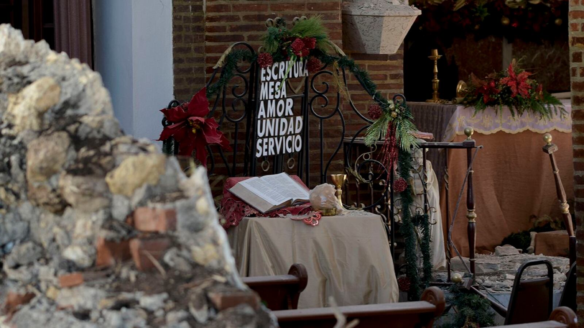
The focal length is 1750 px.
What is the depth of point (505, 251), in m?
12.85
